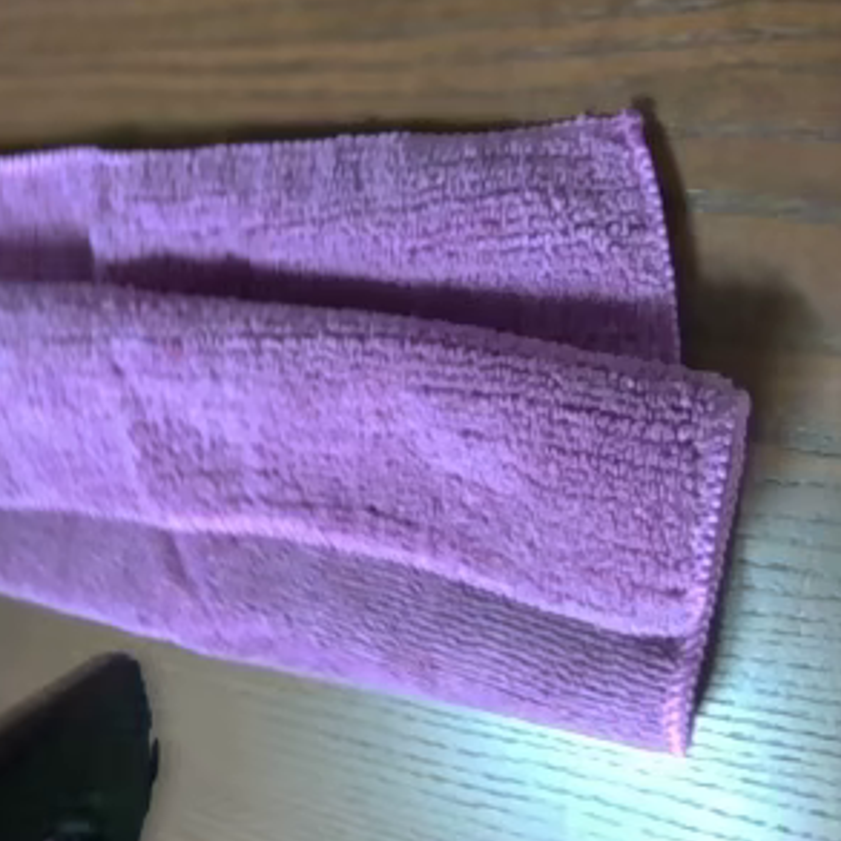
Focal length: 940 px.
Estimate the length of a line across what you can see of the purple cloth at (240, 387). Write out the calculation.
Actual size ≈ 12.9 cm
Endpoints: (186, 643), (293, 144)
Size in the image = √((293 − 186)² + (643 − 144)²) = 510 px
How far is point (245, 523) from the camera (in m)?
0.227
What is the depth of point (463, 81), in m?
0.196
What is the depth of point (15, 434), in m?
0.240
